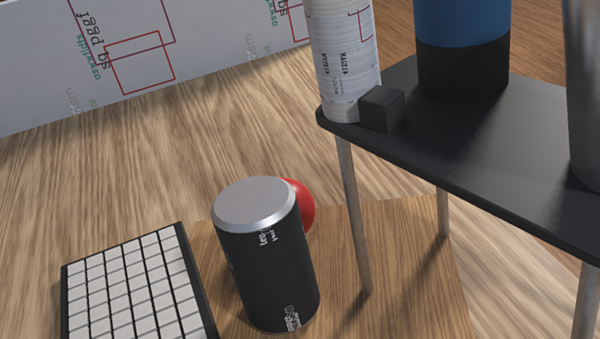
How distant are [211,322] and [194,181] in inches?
9.54

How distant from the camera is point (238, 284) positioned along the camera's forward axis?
0.434 metres

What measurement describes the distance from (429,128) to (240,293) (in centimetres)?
20.6

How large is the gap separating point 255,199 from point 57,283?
0.281 meters

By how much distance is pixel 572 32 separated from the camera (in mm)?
233

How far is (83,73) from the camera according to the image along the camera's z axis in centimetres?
86.8

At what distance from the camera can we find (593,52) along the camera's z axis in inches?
8.85

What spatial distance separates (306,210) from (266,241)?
12.8 centimetres

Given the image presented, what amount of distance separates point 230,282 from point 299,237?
0.130m

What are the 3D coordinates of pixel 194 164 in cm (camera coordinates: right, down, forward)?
(-13.5, -0.7, 70.1)

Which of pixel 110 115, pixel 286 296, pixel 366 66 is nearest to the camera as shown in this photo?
pixel 366 66

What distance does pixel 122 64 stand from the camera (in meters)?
0.880

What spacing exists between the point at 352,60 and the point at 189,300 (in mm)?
268

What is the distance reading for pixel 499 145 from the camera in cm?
31.2

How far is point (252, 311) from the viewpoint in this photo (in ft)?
1.454

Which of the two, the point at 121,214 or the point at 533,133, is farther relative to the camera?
the point at 121,214

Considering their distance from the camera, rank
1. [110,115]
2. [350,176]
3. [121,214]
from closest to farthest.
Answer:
[350,176], [121,214], [110,115]

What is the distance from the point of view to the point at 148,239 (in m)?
0.564

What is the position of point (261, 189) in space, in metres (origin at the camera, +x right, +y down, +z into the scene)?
(-0.029, 0.015, 0.417)

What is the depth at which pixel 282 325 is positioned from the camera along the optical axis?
17.50 inches

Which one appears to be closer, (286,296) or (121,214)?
(286,296)

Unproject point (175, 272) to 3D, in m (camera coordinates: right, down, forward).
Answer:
(-0.117, 0.097, 0.516)

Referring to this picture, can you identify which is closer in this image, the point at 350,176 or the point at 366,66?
the point at 366,66
